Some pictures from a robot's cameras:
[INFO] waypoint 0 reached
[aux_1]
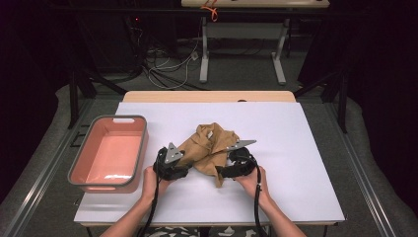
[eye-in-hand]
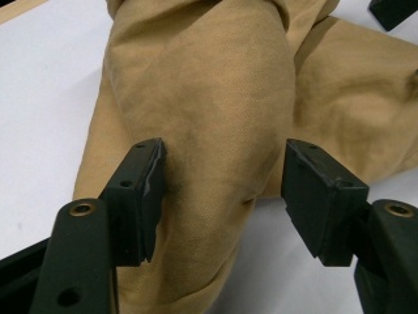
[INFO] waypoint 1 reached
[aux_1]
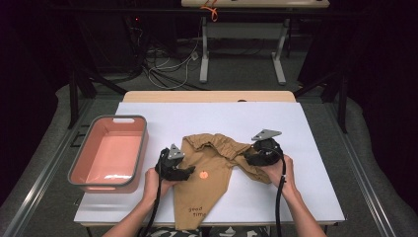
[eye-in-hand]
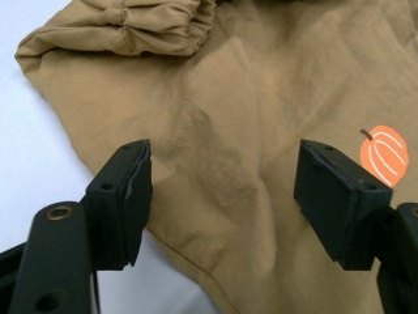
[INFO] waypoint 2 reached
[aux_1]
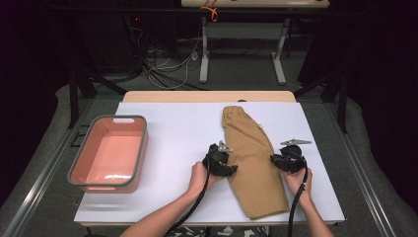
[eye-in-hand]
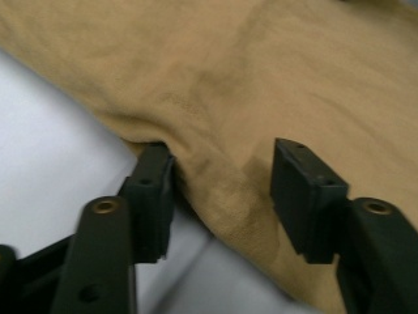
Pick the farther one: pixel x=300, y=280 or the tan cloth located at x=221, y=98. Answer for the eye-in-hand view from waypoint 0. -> pixel x=300, y=280
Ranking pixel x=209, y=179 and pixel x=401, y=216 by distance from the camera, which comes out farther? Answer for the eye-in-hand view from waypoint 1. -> pixel x=209, y=179
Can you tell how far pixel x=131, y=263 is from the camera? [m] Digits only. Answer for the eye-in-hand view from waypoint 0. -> 0.073
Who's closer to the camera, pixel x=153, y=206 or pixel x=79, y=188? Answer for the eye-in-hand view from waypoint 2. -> pixel x=153, y=206
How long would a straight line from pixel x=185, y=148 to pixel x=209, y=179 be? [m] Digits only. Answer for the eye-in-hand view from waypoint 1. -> 0.015
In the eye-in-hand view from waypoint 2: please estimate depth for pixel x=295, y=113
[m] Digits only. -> 0.154
